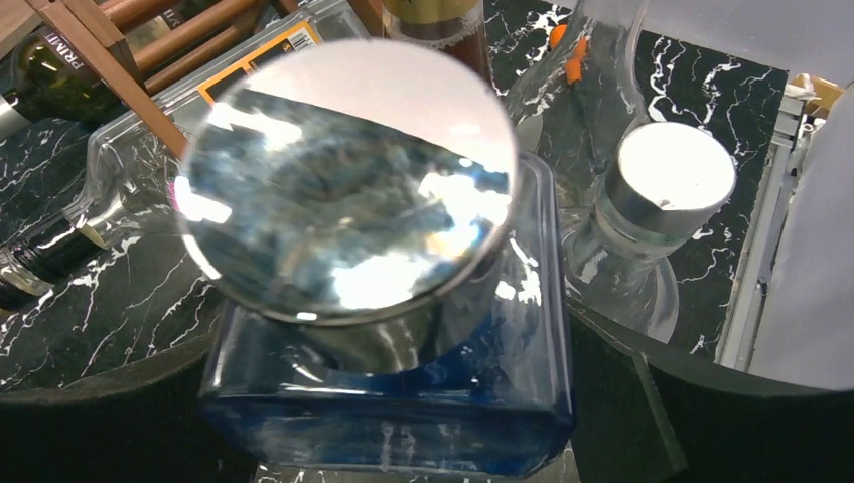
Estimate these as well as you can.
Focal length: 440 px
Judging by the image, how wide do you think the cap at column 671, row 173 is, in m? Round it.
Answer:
To grasp the cap at column 671, row 173, the gripper must open about 0.03 m.
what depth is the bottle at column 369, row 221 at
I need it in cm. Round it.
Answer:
The bottle at column 369, row 221 has a depth from the camera of 5 cm.
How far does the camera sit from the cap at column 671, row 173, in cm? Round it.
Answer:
Looking through the camera, the cap at column 671, row 173 is about 12 cm away.
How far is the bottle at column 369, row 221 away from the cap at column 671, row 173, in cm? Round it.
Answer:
The vector from the bottle at column 369, row 221 to the cap at column 671, row 173 has a length of 11 cm.
